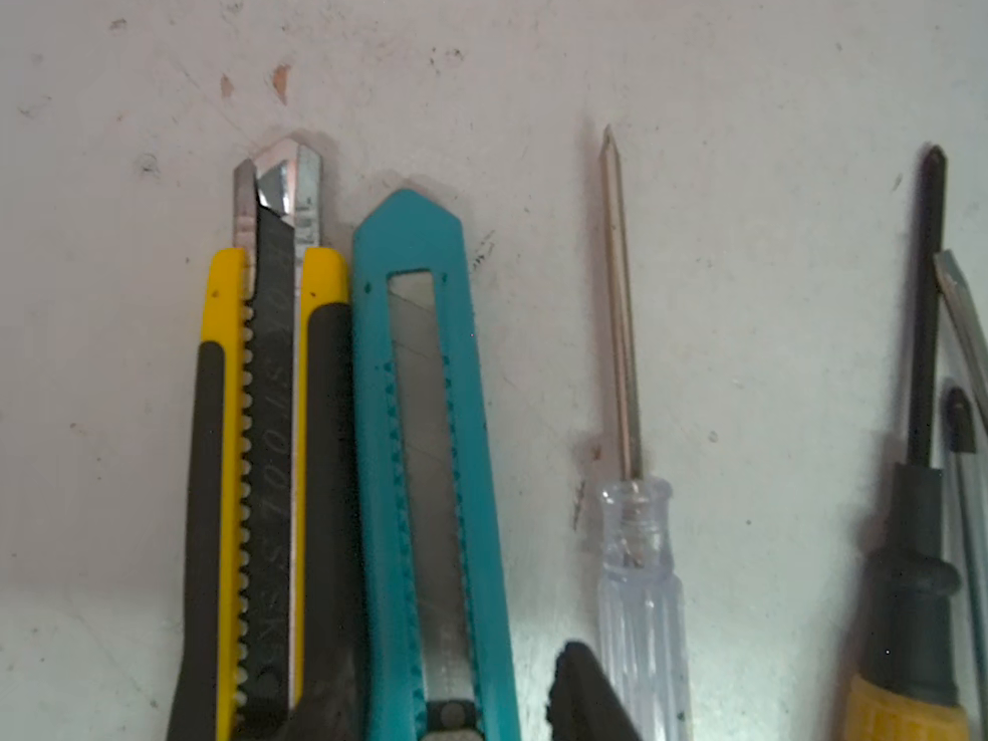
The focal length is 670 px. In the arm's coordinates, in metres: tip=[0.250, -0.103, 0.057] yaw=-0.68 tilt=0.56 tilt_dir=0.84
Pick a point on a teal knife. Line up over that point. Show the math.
Teal knife: pixel (413, 425)
Where the gripper would land: (434, 586)
Offset right in the picture ≈ -0.004 m
Offset up in the picture ≈ 0.032 m
Picture right, in the arm's axes = (cos(yaw), sin(yaw)) = (cos(-0.68), sin(-0.68)) = (0.778, -0.629)
Picture up, in the arm's axes = (-sin(yaw), cos(yaw)) = (0.629, 0.778)
Move = offset right * picture right + offset up * picture up = -0.004 * (0.778, -0.629) + 0.032 * (0.629, 0.778) = (0.017, 0.027) m
New position = tip + move = (0.250, -0.103) + (0.017, 0.027) = (0.267, -0.076) m
Distance to move = sqrt(0.017^2 + 0.027^2) = 0.032 m
Lined up to begin with (within 0.02 m)? 0.032 >= 0.02, so no
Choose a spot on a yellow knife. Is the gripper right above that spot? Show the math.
Yellow knife: pixel (272, 447)
Where the gripper would land: (434, 586)
Offset right in the picture ≈ -0.033 m
Offset up in the picture ≈ 0.028 m
Picture right, in the arm's axes = (cos(yaw), sin(yaw)) = (cos(-0.68), sin(-0.68)) = (0.778, -0.629)
Picture up, in the arm's axes = (-sin(yaw), cos(yaw)) = (0.629, 0.778)
Move = offset right * picture right + offset up * picture up = -0.033 * (0.778, -0.629) + 0.028 * (0.629, 0.778) = (-0.008, 0.043) m
New position = tip + move = (0.250, -0.103) + (-0.008, 0.043) = (0.242, -0.060) m
Distance to move = sqrt((-0.008)^2 + 0.043^2) = 0.044 m
Lined up (within 0.02 m)? 0.044 >= 0.02, so no
